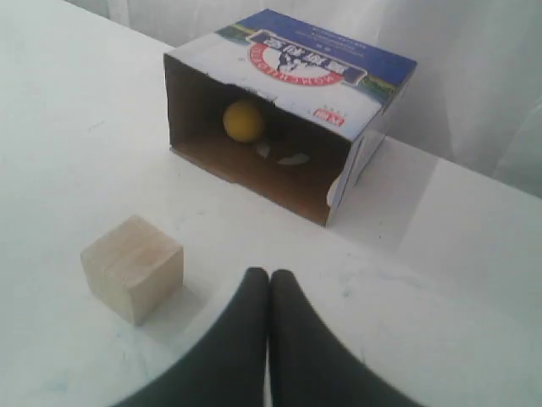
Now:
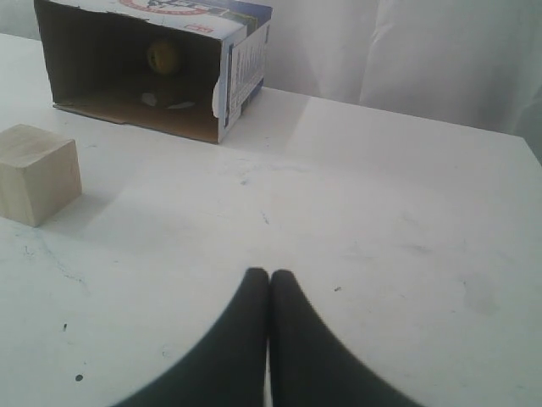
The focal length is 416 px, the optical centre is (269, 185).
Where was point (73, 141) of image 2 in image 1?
[181, 249]
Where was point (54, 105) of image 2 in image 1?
[171, 148]
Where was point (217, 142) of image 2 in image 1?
[325, 225]
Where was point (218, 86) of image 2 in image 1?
[337, 184]
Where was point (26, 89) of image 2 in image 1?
[148, 120]
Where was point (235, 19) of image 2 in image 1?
[371, 91]
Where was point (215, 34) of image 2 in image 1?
[346, 129]
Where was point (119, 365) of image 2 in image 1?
out of view
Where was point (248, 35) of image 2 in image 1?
[382, 114]
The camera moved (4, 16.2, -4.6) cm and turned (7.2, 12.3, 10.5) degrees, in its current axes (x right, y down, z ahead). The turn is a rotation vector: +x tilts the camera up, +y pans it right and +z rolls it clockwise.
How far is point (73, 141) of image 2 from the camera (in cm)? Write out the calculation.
Same point in image 1: (181, 249)
Lens distortion: small
Corrected for the turn = (181, 249) rotated by (-7.2, -12.3, -10.5) degrees = (98, 336)
Disparity in y = 336 − 141 = 195 px
Pixels from centre = 336 − 185 = 151 px
Depth = (focal length × move down − pixels from centre × move ahead) / disparity = (416 × 16.2 − 151 × (-4.6)) / 195 = (6739.2 − (-694.6)) / 195 = 7433.8 / 195 = 38.1 cm
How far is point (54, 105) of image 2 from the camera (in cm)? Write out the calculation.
Same point in image 1: (171, 148)
Lens distortion: small
Corrected for the turn = (171, 148) rotated by (-7.2, -12.3, -10.5) degrees = (70, 228)
Disparity in y = 228 − 105 = 123 px
Pixels from centre = 228 − 185 = 43 px
Depth = (focal length × move down − pixels from centre × move ahead) / disparity = (416 × 16.2 − 43 × (-4.6)) / 123 = (6739.2 − (-197.8)) / 123 = 6937 / 123 = 56.4 cm
